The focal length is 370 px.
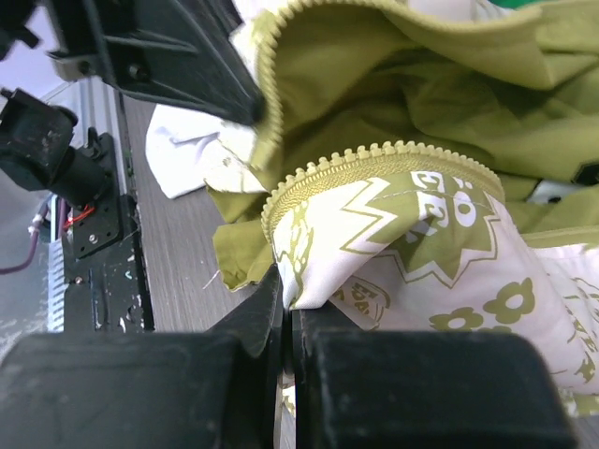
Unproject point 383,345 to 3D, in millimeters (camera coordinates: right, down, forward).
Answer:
(8, 11, 34)

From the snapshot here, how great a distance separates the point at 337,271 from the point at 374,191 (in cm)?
2.1

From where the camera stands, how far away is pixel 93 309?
1.356 feet

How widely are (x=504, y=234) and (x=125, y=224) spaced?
44.1 cm

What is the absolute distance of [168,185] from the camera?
453 mm

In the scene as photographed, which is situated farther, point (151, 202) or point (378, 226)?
point (151, 202)

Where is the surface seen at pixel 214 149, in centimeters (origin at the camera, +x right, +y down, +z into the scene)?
(-9.5, -9.5, 44.0)

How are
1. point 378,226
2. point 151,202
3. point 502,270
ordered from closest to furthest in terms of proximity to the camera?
1. point 378,226
2. point 502,270
3. point 151,202

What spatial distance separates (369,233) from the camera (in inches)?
3.41

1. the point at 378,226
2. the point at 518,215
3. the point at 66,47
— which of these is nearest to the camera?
the point at 378,226

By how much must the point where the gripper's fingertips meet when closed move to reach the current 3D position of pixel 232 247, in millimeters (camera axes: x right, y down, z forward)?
(-56, 0, 197)

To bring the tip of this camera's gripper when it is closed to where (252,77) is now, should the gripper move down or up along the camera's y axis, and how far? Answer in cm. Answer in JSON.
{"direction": "up", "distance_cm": 7.5}

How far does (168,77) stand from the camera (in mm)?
162

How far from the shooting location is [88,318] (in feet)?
1.34

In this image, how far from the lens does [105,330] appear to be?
396 mm

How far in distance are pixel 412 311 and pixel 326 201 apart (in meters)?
0.05

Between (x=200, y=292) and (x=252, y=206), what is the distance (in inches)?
4.21

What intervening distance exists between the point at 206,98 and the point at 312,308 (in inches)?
4.03

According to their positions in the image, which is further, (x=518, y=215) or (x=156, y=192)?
(x=156, y=192)

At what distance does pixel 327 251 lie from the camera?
0.09 m

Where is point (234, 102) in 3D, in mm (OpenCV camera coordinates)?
(-23, -49, 142)

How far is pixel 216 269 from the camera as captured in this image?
0.38m

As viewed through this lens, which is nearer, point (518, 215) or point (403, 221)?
point (403, 221)

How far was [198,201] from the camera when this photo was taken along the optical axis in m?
0.43

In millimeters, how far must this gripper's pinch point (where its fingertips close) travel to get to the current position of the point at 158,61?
109

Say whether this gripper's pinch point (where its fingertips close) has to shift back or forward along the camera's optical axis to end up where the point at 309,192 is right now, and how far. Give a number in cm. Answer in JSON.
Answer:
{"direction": "back", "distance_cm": 5.6}

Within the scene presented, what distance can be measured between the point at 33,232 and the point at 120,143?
17.1cm
